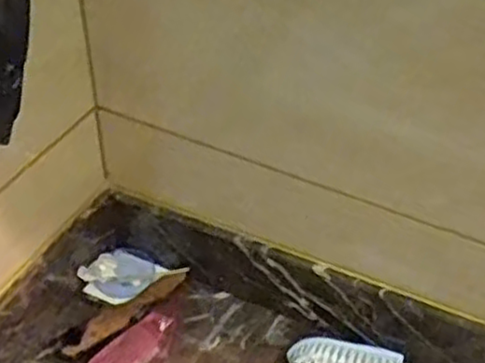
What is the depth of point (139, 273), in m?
0.893
